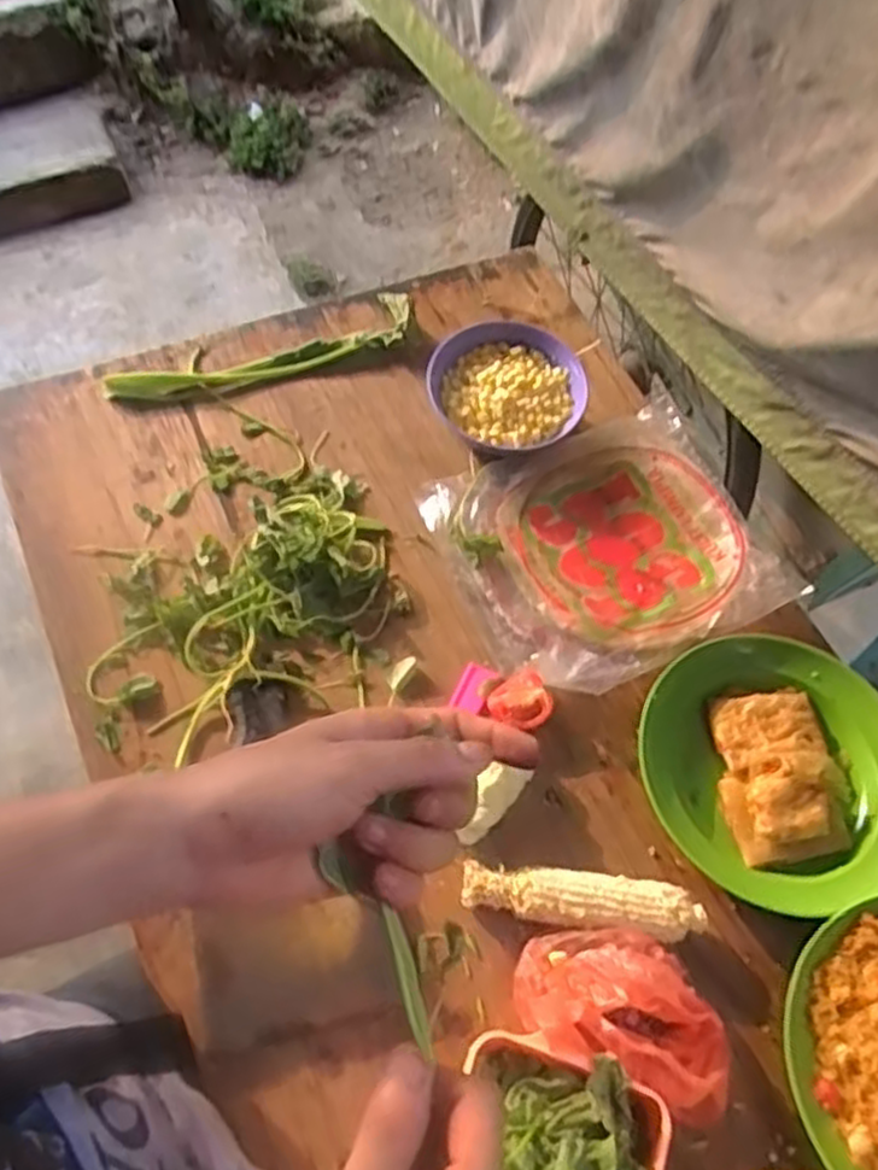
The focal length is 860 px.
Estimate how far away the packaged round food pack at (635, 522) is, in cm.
76.5
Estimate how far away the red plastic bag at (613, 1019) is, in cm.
54.8
